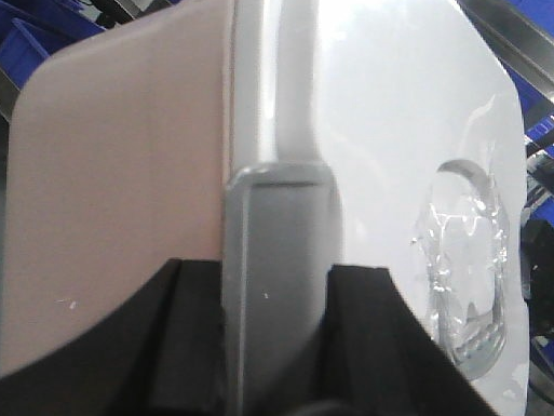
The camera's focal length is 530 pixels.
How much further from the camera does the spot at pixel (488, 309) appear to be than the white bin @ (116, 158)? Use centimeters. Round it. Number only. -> 9
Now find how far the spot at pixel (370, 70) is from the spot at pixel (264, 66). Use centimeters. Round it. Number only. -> 5
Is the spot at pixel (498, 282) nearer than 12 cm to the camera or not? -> no
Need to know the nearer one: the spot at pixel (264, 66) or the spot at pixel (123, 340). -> spot at pixel (123, 340)
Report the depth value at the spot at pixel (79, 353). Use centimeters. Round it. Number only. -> 8
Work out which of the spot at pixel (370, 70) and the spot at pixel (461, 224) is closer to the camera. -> spot at pixel (370, 70)
